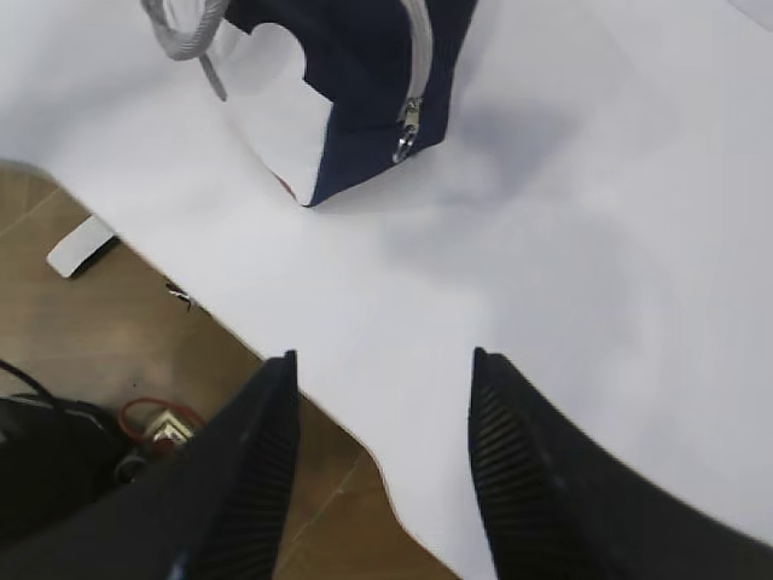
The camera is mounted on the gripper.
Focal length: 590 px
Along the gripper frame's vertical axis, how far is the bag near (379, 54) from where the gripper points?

4.5 centimetres up

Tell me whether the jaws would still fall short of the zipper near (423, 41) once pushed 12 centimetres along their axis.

Yes

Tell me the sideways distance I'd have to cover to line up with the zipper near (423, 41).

2.7 centimetres right

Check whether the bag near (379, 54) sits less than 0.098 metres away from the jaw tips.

No

